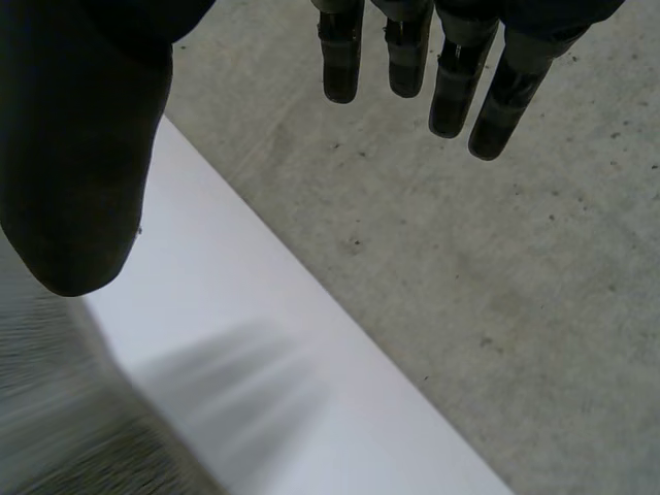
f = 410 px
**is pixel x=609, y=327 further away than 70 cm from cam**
Nope.

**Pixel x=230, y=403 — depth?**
0.333 m.

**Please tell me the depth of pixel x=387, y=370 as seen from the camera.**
0.505 m.

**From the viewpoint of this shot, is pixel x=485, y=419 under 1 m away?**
Yep.

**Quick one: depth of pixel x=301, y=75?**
0.569 m.

